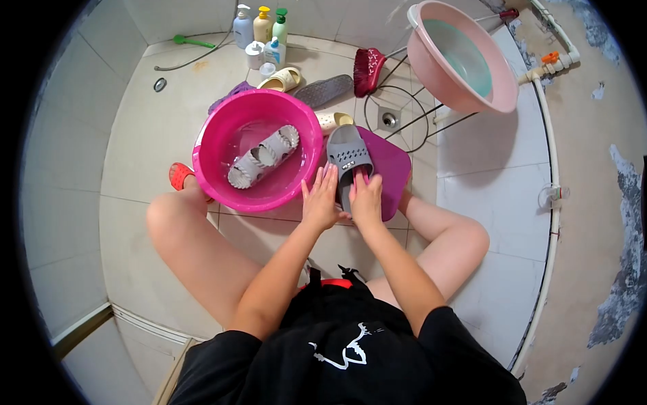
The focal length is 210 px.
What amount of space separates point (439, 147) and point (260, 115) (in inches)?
34.58

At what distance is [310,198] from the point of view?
0.506 metres

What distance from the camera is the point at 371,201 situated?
0.459m

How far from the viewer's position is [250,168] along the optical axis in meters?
0.657

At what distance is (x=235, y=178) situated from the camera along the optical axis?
693 millimetres

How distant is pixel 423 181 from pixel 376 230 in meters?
0.644

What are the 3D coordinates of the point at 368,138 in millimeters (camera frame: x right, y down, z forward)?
(127, -186, 575)

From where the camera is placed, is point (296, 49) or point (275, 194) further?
point (296, 49)

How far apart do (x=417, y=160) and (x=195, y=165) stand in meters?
0.941

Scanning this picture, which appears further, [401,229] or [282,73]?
[401,229]

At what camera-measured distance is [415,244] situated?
0.885 metres

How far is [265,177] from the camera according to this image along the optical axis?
0.730m

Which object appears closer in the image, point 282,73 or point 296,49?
point 282,73

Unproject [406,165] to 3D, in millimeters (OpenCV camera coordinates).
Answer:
(252, -114, 595)

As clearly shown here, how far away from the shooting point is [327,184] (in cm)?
51.3

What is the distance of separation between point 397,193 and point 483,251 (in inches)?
12.01

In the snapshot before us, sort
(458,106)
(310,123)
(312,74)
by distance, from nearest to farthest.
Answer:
(458,106) < (310,123) < (312,74)

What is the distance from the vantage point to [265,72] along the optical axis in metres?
0.721

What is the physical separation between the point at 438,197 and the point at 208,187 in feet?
3.243

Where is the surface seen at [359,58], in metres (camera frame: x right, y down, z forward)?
(0.170, -0.734, 0.870)

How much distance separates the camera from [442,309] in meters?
0.260

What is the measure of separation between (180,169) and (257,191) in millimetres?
335

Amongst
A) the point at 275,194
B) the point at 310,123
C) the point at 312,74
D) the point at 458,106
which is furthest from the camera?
the point at 312,74
